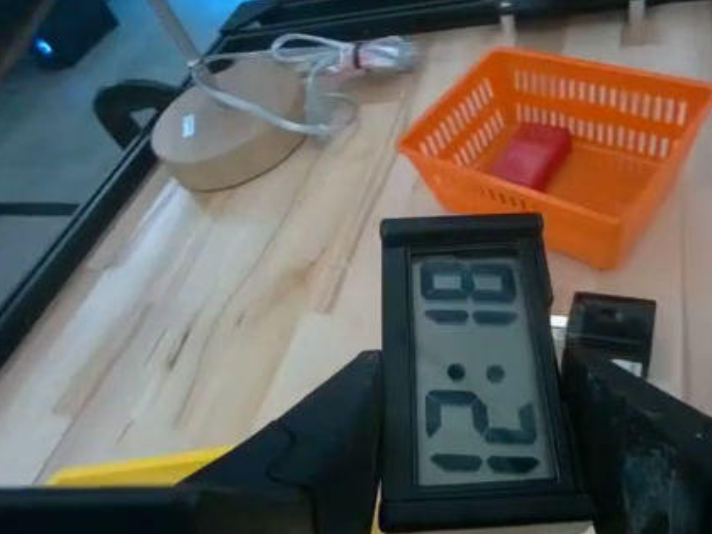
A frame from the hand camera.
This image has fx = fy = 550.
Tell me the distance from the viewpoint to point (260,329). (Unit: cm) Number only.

35.9

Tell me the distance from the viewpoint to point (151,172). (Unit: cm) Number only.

53.5

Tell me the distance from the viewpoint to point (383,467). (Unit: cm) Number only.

8.9

